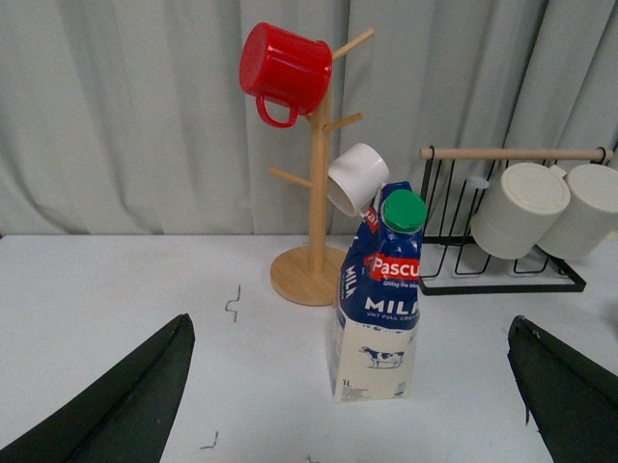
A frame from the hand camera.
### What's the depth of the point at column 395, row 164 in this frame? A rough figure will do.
55 centimeters

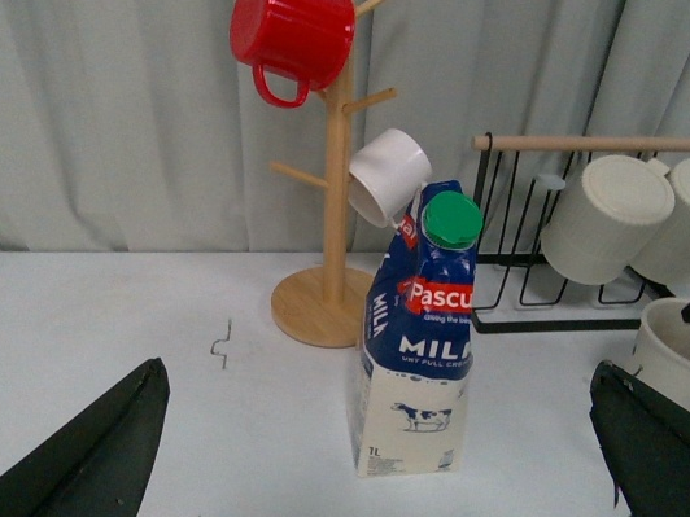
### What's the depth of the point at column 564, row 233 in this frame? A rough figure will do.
47 centimeters

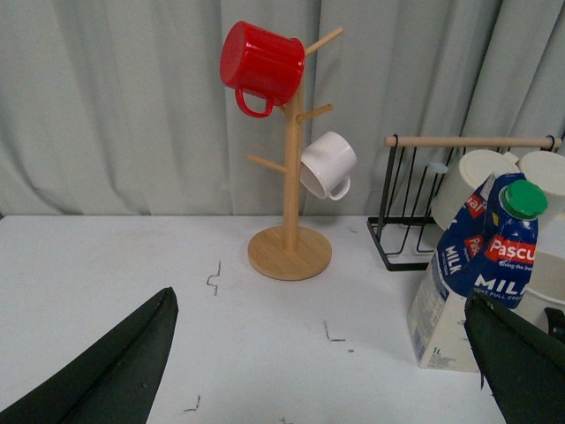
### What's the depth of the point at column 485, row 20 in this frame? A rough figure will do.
46 centimeters

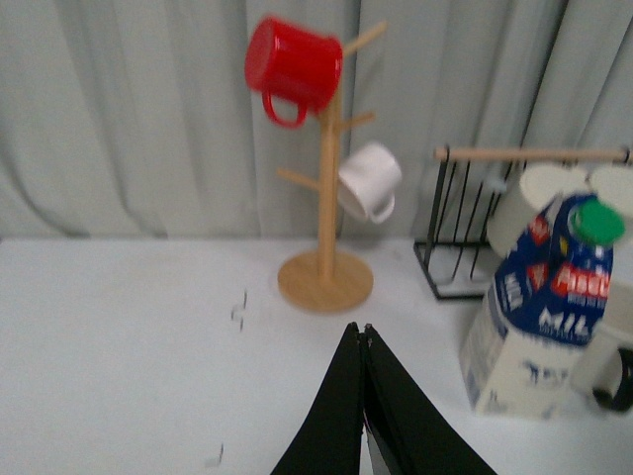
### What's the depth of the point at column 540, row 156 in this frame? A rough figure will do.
47 centimeters

